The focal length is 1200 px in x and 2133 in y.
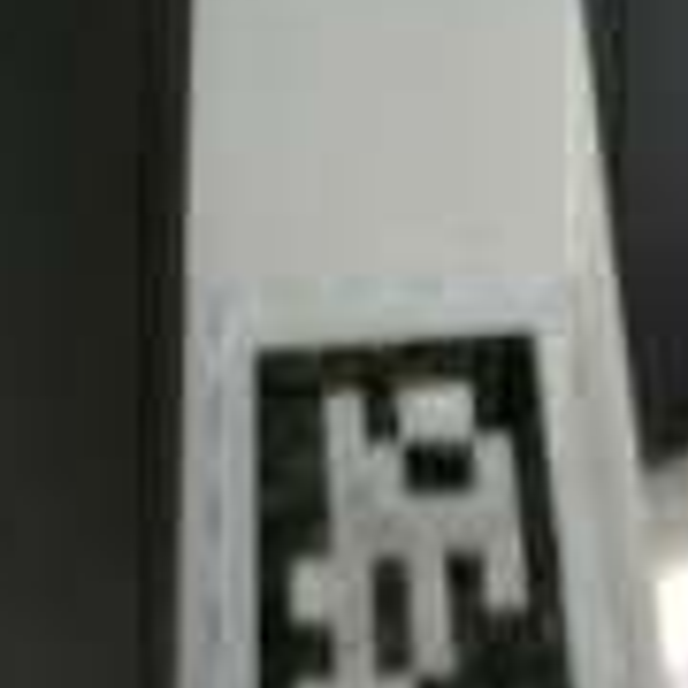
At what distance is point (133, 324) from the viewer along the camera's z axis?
15.5 cm

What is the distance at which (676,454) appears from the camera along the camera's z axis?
165 mm

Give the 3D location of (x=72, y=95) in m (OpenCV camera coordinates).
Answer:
(-0.034, -0.018, 0.153)

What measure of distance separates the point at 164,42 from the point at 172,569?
38mm

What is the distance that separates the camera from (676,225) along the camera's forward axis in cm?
16.4

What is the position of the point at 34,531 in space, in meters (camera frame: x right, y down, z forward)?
(-0.040, 0.014, 0.154)

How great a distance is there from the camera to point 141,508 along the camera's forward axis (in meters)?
0.156

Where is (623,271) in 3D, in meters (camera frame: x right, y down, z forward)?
(0.038, -0.005, 0.163)

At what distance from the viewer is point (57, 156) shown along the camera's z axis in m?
0.153

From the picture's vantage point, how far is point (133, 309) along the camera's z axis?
15.5cm

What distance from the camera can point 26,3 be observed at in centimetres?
15.2

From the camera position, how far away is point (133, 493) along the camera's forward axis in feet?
0.510

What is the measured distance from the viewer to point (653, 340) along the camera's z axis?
0.164 metres
